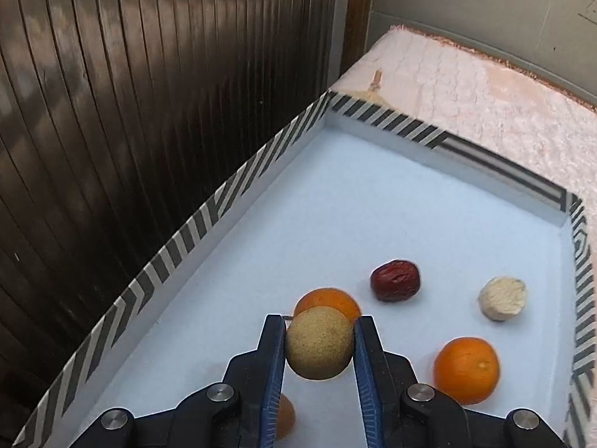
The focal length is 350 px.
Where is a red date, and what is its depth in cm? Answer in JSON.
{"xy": [395, 282], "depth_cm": 17.7}
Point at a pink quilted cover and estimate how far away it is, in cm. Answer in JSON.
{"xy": [535, 130], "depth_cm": 34.6}
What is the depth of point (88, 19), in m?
0.179
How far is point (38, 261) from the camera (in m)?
0.218
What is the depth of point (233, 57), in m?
0.383
